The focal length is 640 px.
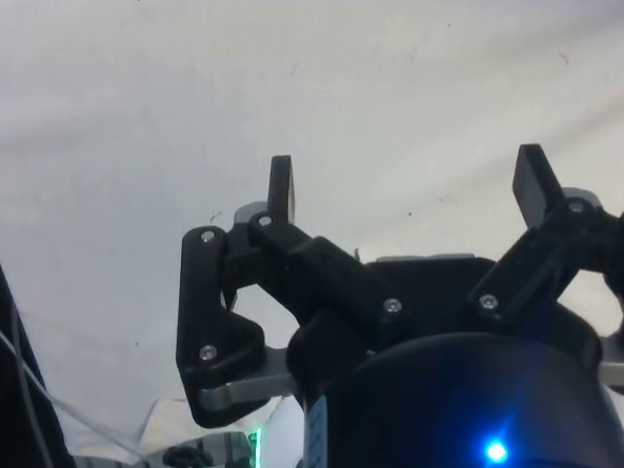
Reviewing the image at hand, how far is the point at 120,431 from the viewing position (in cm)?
87.1

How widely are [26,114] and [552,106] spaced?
1.531 ft

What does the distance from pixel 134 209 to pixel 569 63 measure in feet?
1.392

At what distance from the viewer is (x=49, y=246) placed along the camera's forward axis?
0.671 meters

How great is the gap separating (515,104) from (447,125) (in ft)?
0.199

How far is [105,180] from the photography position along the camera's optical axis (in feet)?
2.036

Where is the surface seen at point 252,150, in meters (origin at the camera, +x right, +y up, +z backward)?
(-0.056, 0.078, -0.601)

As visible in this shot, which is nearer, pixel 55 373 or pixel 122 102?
pixel 122 102

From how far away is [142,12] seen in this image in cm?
52.1

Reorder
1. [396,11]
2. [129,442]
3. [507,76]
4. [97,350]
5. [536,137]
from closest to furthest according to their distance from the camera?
[396,11] < [507,76] < [536,137] < [97,350] < [129,442]

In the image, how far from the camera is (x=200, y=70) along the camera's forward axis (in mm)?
552

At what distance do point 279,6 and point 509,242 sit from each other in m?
0.336

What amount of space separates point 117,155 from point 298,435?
0.388 metres

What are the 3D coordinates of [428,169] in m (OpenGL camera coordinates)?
(0.112, 0.062, -0.615)

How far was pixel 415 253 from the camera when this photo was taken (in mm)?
676

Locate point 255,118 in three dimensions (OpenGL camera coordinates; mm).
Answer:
(-51, 104, -580)

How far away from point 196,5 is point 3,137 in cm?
22.1

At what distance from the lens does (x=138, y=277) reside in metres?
0.697

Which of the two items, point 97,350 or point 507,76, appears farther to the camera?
point 97,350

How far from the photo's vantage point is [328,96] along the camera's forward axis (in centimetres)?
56.7

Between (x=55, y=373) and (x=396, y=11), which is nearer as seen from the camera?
(x=396, y=11)

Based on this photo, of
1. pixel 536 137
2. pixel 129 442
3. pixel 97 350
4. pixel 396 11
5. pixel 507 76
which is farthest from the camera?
pixel 129 442

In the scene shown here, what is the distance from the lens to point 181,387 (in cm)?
81.7
